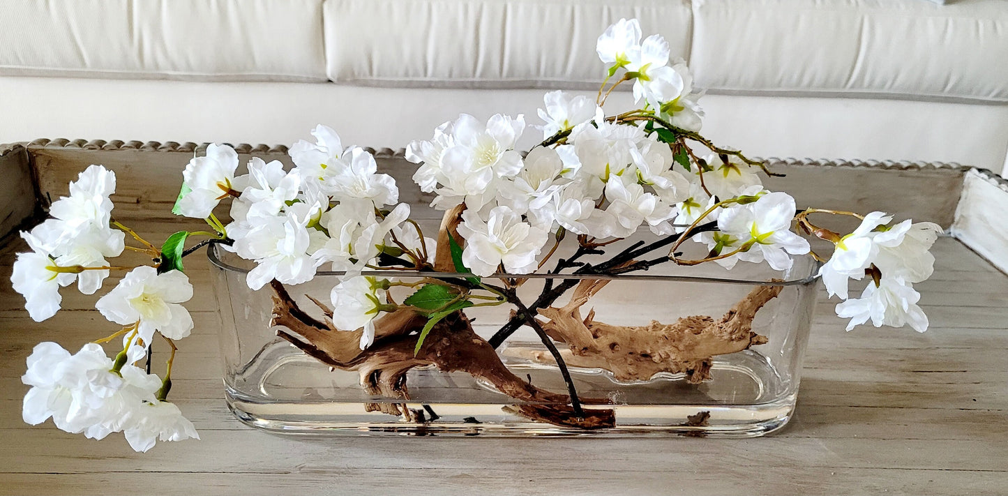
Question: What is the true length of the driftwood piece located at x=434, y=351, not its size in pixels?
a: 34.2 cm
b: 24.0 cm
Answer: b: 24.0 cm

Question: Can u tell how long the rectangular glass vase located at x=482, y=403 is
a: 141.9 cm
b: 75.7 cm
c: 21.5 cm
d: 40.3 cm
Answer: d: 40.3 cm

Question: Distance between the clear glass vase rim located at x=545, y=275 and the floral arrangement located at x=470, y=238 please
a: 6.9 cm
b: 18.9 cm
c: 11.4 cm
d: 31.5 cm
Answer: a: 6.9 cm

Question: Longest visible extent of the floral arrangement located at x=470, y=238?
a: 23.3 cm
b: 35.6 cm
c: 54.4 cm
Answer: c: 54.4 cm

Question: Looking at this photo, is the driftwood piece located at x=434, y=351 or the floral arrangement located at x=470, y=238 farther from where the picture was taken?
a: the driftwood piece
b: the floral arrangement
Answer: a: the driftwood piece

Question: What distance separates the rectangular glass vase located at x=482, y=403 from the camera?
a: 44.1 cm
b: 106.6 cm
c: 68.5 cm
d: 28.3 cm
Answer: c: 68.5 cm

